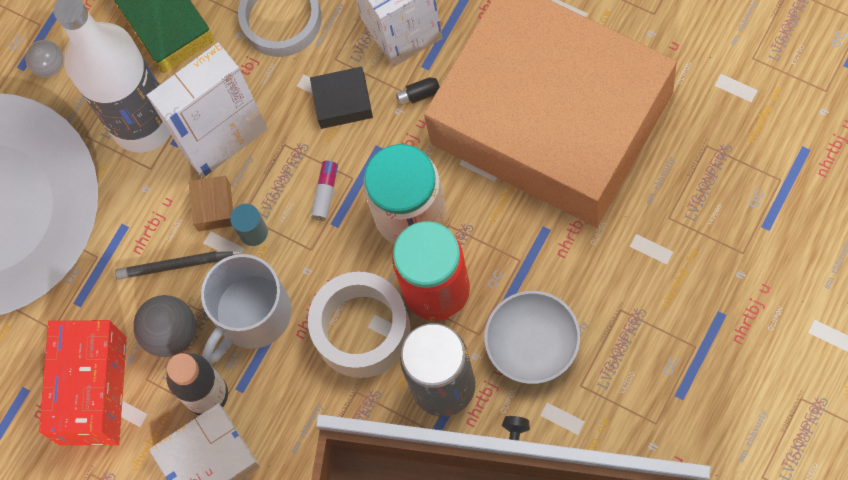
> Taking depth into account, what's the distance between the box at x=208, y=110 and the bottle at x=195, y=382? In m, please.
It comes to 0.29 meters.
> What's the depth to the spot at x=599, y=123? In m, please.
1.85 meters.
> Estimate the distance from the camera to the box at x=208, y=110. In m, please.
Approximately 1.85 meters.
